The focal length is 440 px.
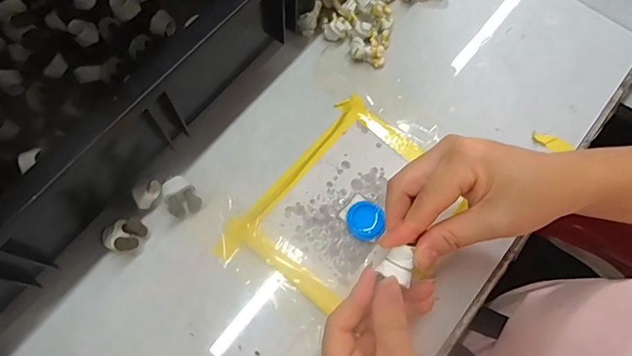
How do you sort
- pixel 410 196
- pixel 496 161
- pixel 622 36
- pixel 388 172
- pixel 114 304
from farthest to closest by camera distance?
pixel 622 36
pixel 388 172
pixel 114 304
pixel 410 196
pixel 496 161

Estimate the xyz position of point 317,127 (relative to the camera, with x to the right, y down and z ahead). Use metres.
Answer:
(0.001, -0.042, 0.370)

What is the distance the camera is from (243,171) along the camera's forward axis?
351 mm

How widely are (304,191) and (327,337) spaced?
0.12 metres

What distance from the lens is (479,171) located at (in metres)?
0.25

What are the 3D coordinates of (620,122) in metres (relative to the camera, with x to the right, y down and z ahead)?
(0.313, -0.057, 0.452)

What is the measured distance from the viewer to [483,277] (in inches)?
13.18

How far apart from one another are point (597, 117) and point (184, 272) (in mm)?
364

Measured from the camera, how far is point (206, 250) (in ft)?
1.08

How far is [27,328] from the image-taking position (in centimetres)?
30.3

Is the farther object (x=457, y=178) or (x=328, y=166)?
(x=328, y=166)

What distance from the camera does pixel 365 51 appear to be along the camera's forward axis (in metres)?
0.38

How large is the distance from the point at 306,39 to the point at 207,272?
0.733 feet

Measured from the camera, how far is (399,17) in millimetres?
413

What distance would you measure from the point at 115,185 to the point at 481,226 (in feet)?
0.87

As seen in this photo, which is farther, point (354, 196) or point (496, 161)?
point (354, 196)

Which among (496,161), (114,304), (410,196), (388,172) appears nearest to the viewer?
(496,161)

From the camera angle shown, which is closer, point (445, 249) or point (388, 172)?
point (445, 249)

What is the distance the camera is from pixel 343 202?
342mm

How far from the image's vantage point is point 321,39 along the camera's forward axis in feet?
1.30

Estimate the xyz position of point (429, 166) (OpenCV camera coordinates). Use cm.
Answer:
(7.0, -0.7, 26.9)

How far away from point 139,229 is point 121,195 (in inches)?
1.42

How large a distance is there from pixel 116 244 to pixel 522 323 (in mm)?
296
